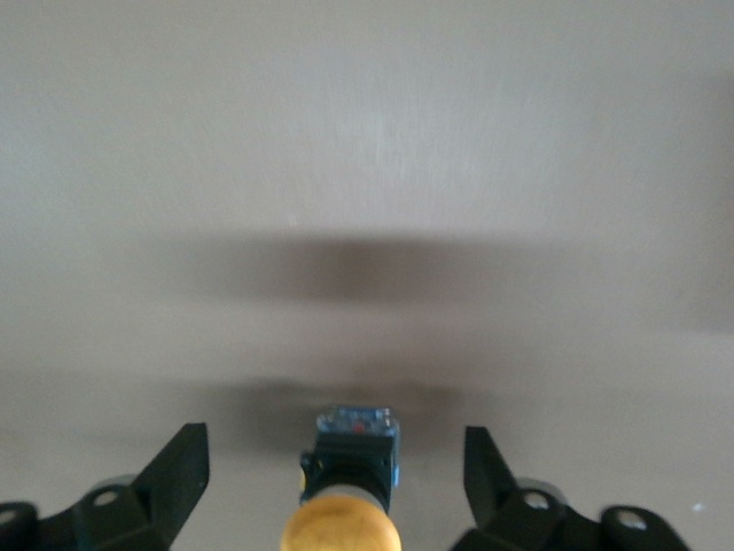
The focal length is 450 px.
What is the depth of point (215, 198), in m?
0.201
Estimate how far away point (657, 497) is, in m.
0.214
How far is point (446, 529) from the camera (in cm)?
22.1
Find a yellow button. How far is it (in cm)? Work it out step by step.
Position in the image: (343, 505)
Opposite edges: (287, 521), (391, 521)
Size in pixels = 391 - 287 = 104 px
Actual size ≈ 3.4 cm
Distance = focal length · actual size / size in pixels = 450 · 3.4 / 104 = 14.7 cm
